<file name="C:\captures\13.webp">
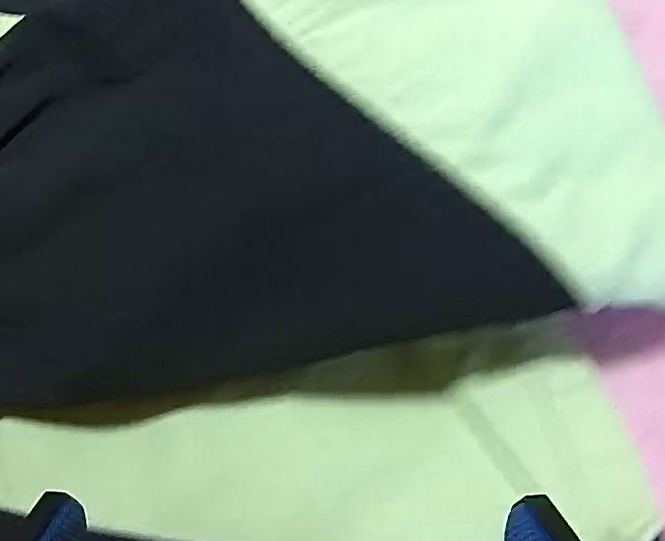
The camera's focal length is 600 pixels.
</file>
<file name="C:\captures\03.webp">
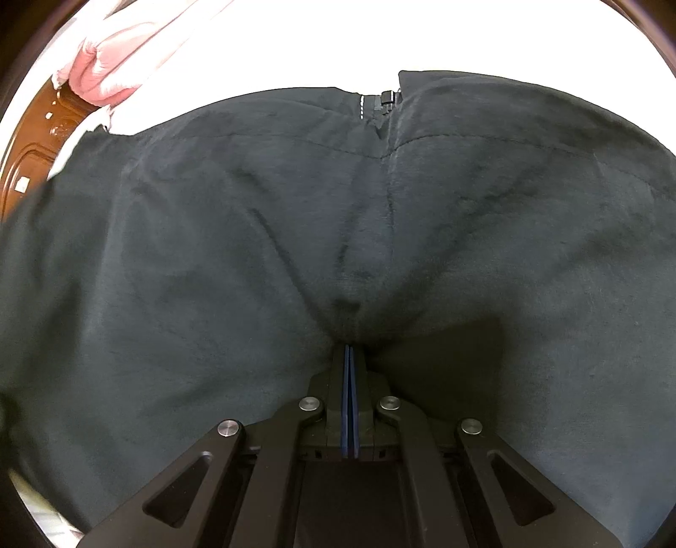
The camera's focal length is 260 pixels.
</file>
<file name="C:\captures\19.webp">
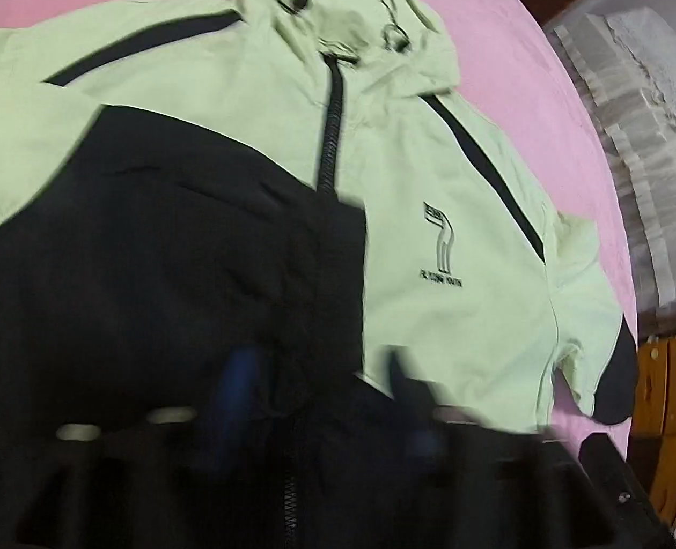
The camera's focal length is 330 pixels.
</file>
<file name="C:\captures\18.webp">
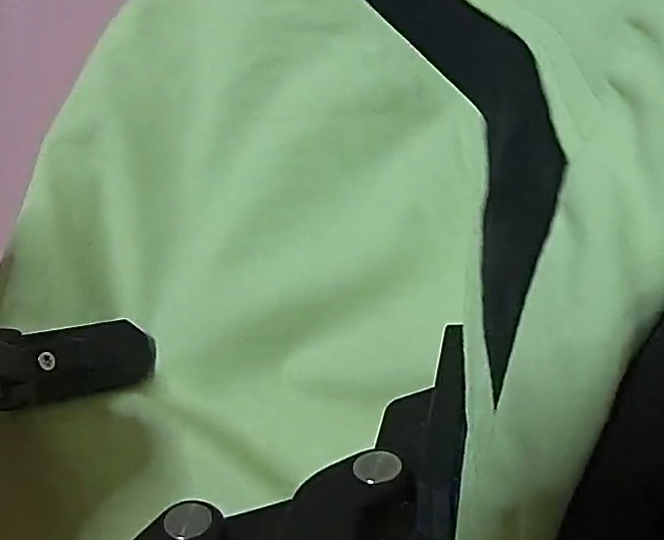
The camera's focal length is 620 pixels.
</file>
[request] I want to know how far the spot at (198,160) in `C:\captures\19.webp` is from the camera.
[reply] Measured from the camera, the spot at (198,160) in `C:\captures\19.webp` is 16.9 cm away.
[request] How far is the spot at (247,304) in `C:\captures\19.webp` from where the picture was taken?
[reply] The spot at (247,304) in `C:\captures\19.webp` lies at roughly 16.5 cm from the camera.
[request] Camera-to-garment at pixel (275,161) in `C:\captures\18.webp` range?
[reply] From the lens, the garment at pixel (275,161) in `C:\captures\18.webp` is about 21.0 cm away.
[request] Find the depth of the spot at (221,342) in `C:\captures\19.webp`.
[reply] Along the camera's viewing axis, the spot at (221,342) in `C:\captures\19.webp` is 15.3 cm out.
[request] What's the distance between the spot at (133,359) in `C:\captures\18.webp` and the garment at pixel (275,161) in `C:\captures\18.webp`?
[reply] The Euclidean distance from the spot at (133,359) in `C:\captures\18.webp` to the garment at pixel (275,161) in `C:\captures\18.webp` measures 9.0 cm.
